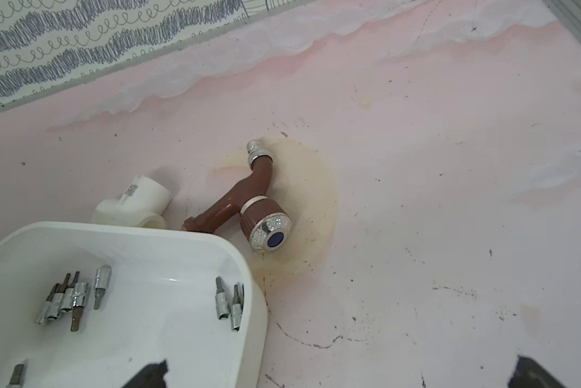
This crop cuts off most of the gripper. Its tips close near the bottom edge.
Query: How big is the gap between the gripper tips and the brown tap near (253,210) in mm?
Result: 218 mm
Query: Estimate how far the white pipe fitting near (134,202) sits to the left or right of the gripper tips. Report lengths in mm.
Result: 184 mm to the left
Query: How far should the end effector advance along its axis to be level with the white pipe fitting near (134,202) in mm?
Result: 220 mm
